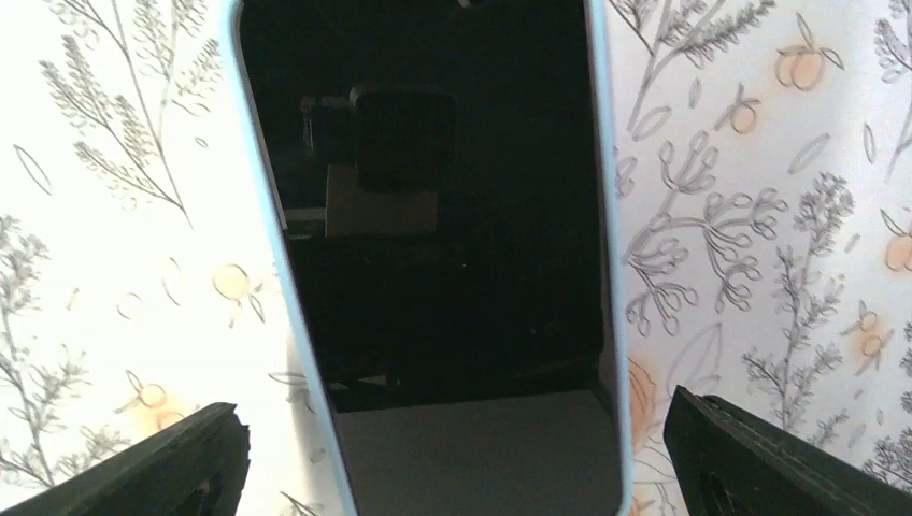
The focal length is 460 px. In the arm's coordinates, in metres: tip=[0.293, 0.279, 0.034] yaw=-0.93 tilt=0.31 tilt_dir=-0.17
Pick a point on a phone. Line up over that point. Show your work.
Phone: pixel (426, 106)
Spot straight below the gripper: (451, 385)
Gap right in the picture ~ -0.004 m
Gap up in the picture ~ 0.064 m
Picture right, in the arm's axes = (cos(yaw), sin(yaw)) = (cos(-0.93), sin(-0.93)) = (0.598, -0.802)
Picture up, in the arm's axes = (-sin(yaw), cos(yaw)) = (0.802, 0.598)
Move = gap right * picture right + gap up * picture up = -0.004 * (0.598, -0.802) + 0.064 * (0.802, 0.598) = (0.049, 0.041) m
Goal = tip + move = (0.293, 0.279) + (0.049, 0.041) = (0.342, 0.320) m
Distance to move = sqrt(0.049**2 + 0.041**2) = 0.064 m
Lined up before the move (within 0.02 m)? 0.064 >= 0.02, so no
